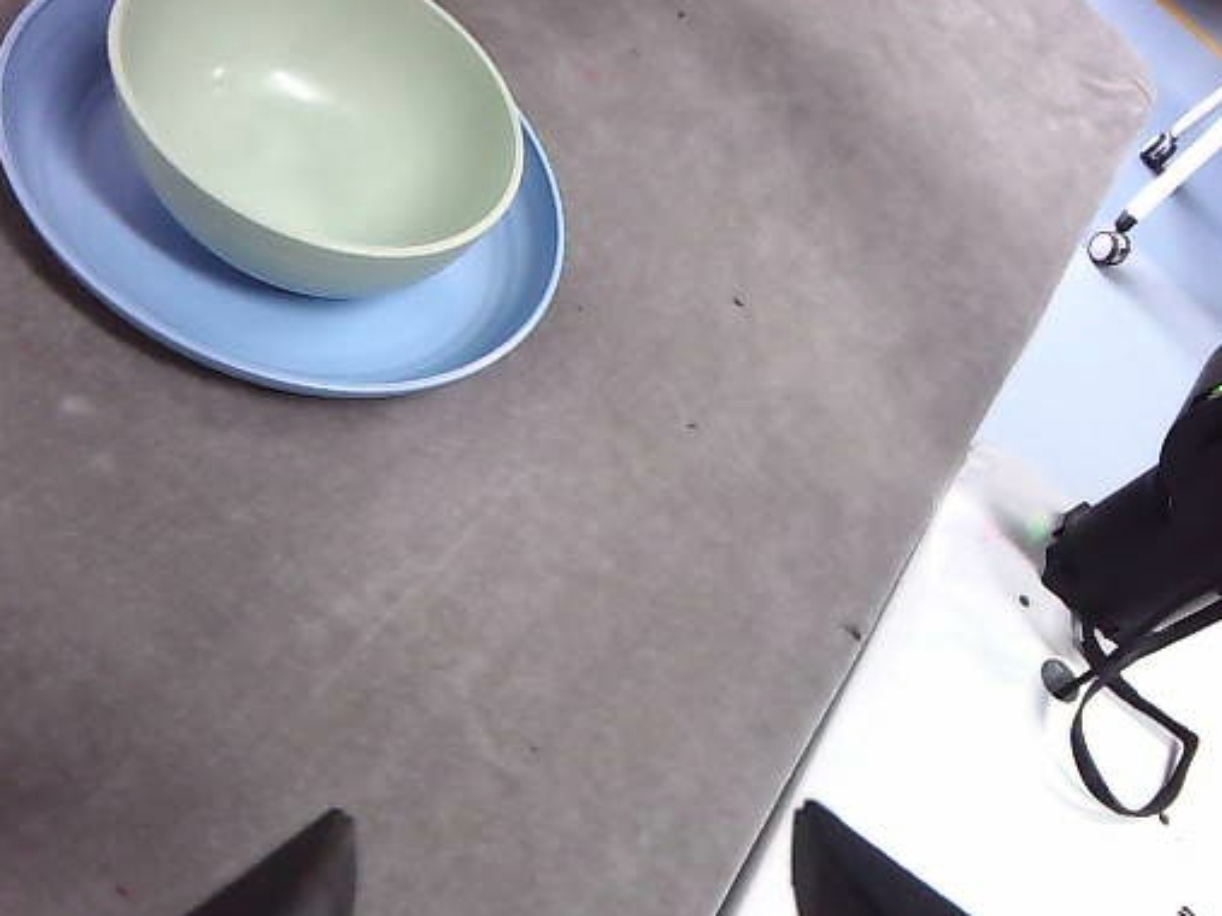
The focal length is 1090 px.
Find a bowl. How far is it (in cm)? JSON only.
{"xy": [331, 138], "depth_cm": 42.8}
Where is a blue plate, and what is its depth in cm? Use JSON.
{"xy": [427, 333], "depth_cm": 40.5}
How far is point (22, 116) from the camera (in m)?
0.356
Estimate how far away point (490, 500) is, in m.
0.392
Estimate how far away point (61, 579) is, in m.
0.316
